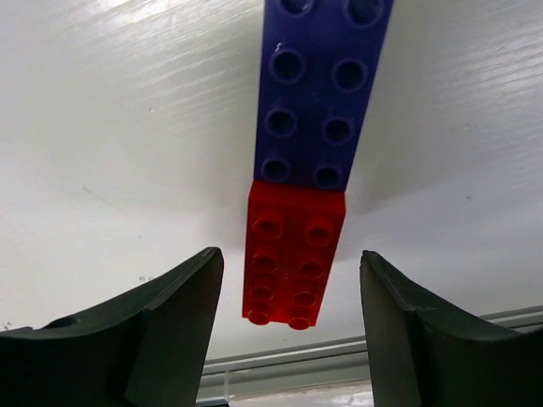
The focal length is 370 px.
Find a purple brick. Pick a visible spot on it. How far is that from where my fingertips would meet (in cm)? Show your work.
Where the fingertips would meet: pixel (286, 257), depth ≈ 14.9 cm
Purple brick: pixel (323, 31), depth ≈ 8.6 cm
Ahead = object depth - fingertip depth = 8.6 - 14.9 = -6.3 cm
Right of the fingertips ≈ 1.1 cm
Down from the fingertips ≈ -6.0 cm
Total distance = sqrt(ahead^2 + right^2 + down^2) = sqrt((-6.3)^2 + 1.1^2 + (-6.0)^2) = 8.8 cm
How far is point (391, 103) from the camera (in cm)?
13.3
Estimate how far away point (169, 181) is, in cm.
16.0
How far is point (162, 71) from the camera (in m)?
0.130
